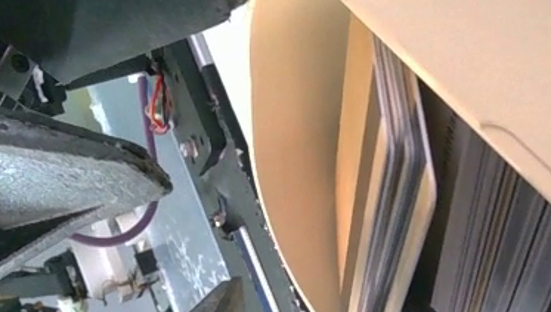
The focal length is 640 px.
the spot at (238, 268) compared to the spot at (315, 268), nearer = the spot at (315, 268)
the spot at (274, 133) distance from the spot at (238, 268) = 25.4 cm
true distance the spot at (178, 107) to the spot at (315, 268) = 23.9 cm
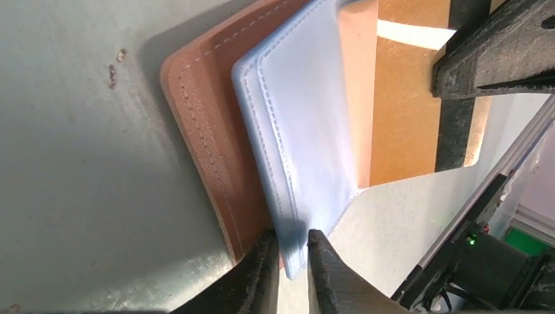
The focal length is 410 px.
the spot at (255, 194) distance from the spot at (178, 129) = 3.9 cm
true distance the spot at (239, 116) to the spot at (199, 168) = 1.8 cm
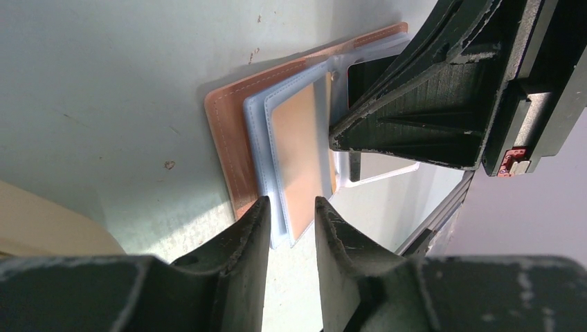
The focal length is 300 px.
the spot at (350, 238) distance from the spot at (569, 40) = 10.3 cm
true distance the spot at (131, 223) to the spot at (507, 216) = 69.6 cm
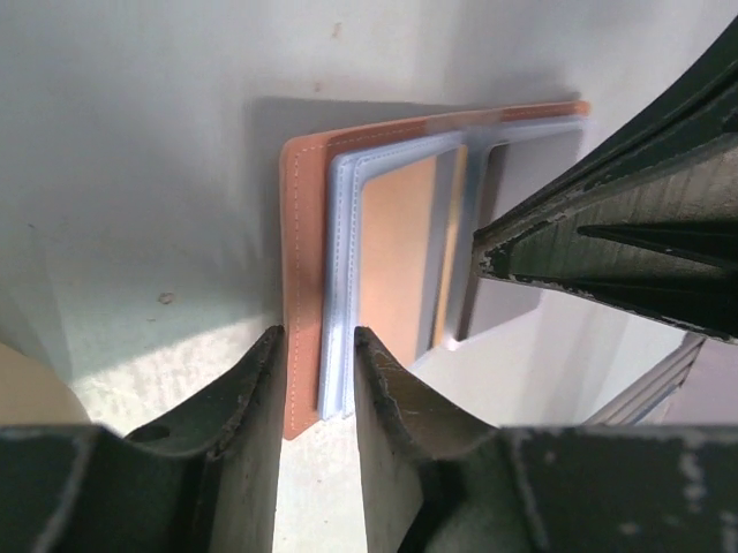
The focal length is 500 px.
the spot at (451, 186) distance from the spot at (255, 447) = 12.8 cm
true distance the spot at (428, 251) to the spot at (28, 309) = 12.9 cm
